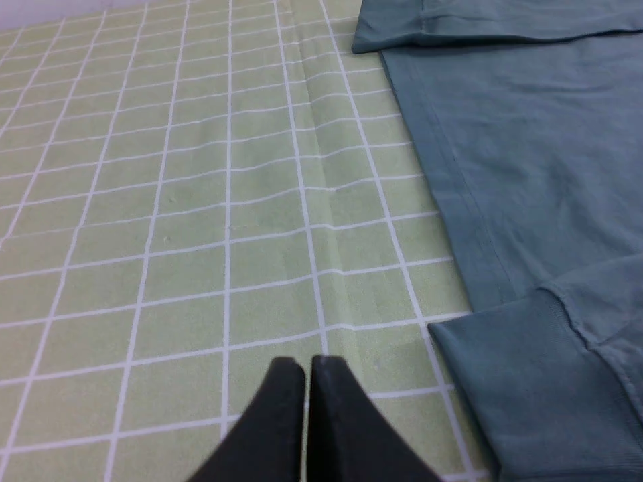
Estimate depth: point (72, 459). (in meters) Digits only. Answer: 0.252
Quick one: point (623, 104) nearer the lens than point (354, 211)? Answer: no
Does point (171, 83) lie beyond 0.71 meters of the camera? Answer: no
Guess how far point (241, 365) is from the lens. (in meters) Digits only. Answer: 0.280
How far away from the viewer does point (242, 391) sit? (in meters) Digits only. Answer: 0.268
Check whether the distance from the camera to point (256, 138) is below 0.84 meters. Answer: yes
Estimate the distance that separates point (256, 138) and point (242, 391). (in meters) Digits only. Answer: 0.223
